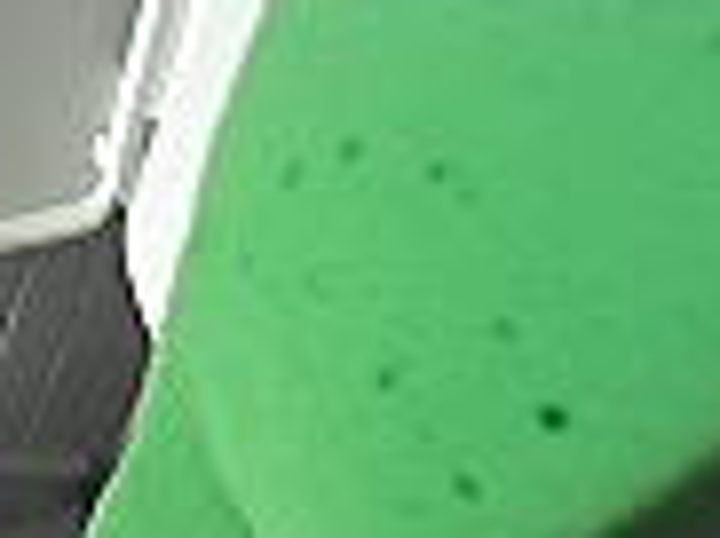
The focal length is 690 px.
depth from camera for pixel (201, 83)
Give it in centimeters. approx. 36.5 cm
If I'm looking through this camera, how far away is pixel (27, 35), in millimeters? approx. 357 mm
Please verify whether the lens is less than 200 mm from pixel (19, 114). no
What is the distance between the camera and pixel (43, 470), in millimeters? approx. 926 mm
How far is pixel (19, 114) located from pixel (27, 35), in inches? approx. 1.7 in
